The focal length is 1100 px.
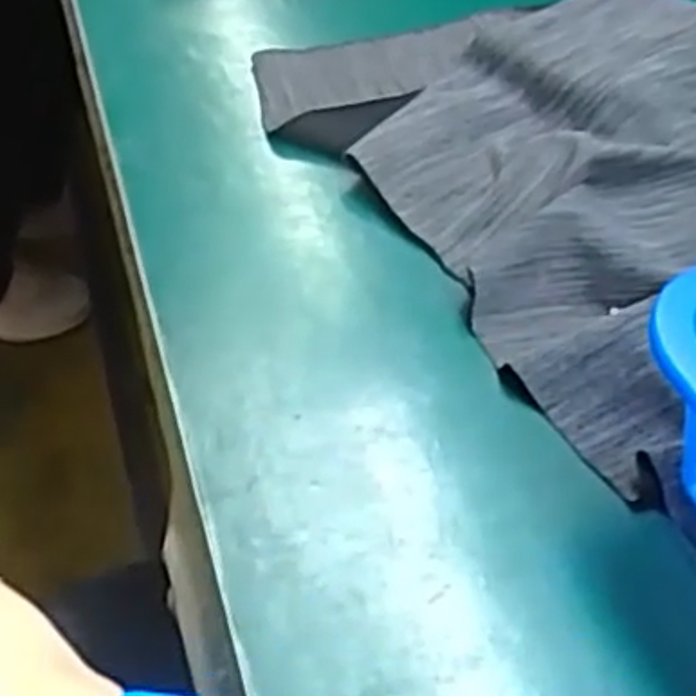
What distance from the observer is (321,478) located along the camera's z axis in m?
0.436

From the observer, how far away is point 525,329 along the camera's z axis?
1.608 ft

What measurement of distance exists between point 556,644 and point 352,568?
7.9 centimetres

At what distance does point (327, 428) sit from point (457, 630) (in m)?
0.097

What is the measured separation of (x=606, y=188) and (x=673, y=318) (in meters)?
0.160

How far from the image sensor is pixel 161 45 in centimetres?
60.9

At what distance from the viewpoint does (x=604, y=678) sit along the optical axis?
0.397 m

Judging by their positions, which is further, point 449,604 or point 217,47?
point 217,47

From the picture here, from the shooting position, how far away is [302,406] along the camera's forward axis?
0.455 metres

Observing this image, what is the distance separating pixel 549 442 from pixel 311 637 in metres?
0.129

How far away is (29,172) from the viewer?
5.216ft

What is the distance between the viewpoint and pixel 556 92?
0.565 m

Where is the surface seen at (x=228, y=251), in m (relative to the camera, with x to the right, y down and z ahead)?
(-0.055, -0.044, 0.504)

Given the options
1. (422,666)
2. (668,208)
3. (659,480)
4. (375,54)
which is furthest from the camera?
(375,54)

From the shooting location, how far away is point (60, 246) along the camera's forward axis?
59.21 inches

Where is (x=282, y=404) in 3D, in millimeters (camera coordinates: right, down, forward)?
(-27, 23, 454)

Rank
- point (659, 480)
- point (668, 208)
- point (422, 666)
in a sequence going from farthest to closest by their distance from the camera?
point (668, 208) → point (659, 480) → point (422, 666)

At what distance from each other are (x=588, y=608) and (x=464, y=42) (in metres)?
0.320

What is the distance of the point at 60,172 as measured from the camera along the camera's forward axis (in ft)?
5.209

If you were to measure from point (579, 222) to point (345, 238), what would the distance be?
0.109 metres

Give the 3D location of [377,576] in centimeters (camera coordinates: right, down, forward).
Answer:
(1.1, 8.4, 41.3)

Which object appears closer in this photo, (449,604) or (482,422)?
(449,604)

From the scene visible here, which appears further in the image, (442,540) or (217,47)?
(217,47)
